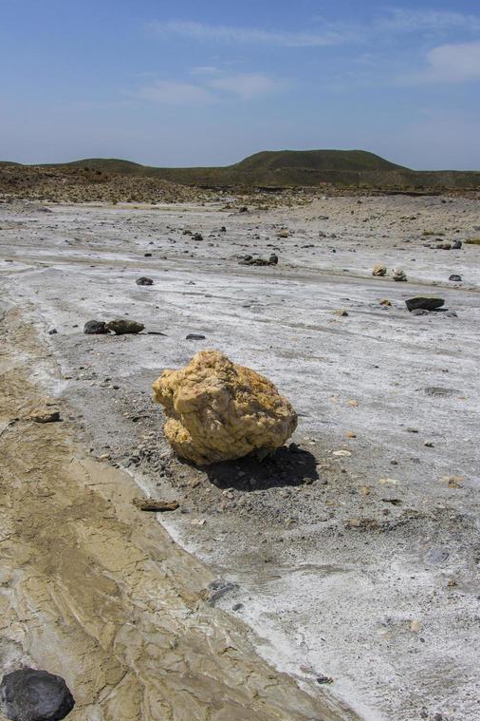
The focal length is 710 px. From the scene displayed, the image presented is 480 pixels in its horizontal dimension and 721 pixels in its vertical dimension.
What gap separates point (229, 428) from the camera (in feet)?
17.4

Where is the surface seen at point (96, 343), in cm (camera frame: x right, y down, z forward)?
(-186, -22, 914)

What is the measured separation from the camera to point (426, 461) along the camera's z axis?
5.83m

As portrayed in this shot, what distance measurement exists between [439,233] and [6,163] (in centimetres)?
6157

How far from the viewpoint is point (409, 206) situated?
1140 inches

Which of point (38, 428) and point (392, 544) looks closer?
point (392, 544)

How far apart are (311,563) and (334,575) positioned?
0.18 m

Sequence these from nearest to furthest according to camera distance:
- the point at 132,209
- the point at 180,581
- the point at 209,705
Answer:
the point at 209,705
the point at 180,581
the point at 132,209

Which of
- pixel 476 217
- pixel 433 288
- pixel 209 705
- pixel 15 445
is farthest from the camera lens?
pixel 476 217

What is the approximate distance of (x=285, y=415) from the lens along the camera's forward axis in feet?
17.9

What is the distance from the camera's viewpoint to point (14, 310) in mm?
11172

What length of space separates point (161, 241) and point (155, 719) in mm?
18548

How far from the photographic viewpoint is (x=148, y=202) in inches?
1523

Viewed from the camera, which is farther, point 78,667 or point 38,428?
point 38,428

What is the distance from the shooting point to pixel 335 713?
337 centimetres

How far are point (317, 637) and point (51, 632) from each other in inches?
58.4

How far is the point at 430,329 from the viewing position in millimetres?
10581

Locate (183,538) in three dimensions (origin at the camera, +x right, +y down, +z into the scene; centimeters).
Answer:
(-39, 123, 484)

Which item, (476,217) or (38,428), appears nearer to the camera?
(38,428)

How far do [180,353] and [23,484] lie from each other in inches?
138

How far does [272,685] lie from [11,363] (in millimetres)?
5960

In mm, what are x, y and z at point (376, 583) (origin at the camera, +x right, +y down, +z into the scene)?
(836, 1370, 4303)

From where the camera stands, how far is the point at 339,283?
14849 mm
